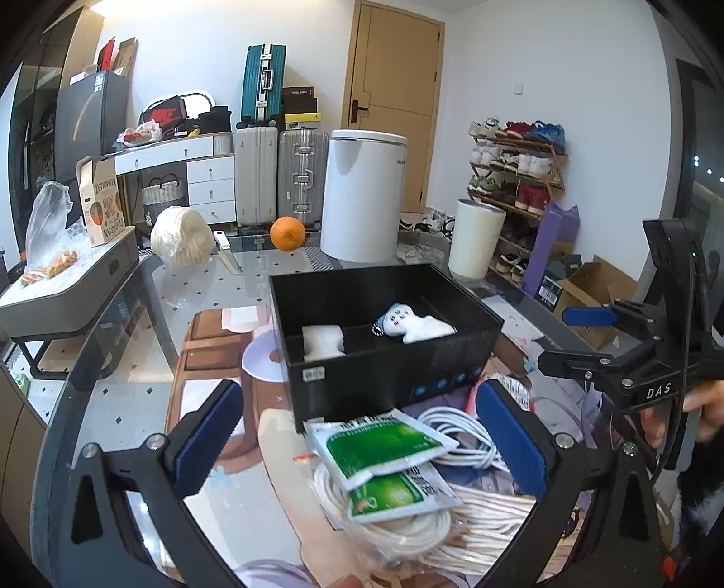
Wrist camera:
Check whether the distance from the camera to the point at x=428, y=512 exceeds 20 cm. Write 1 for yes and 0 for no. 0
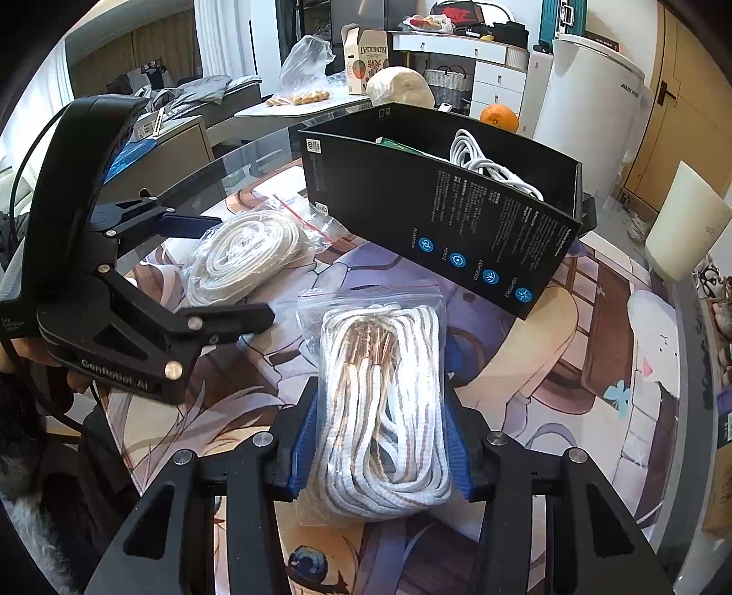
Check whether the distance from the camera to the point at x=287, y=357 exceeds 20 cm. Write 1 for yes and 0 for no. 0
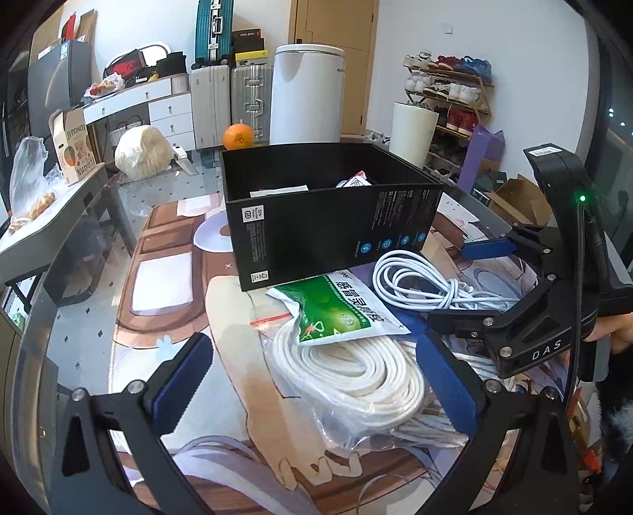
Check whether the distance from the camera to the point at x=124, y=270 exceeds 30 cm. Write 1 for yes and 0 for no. 1
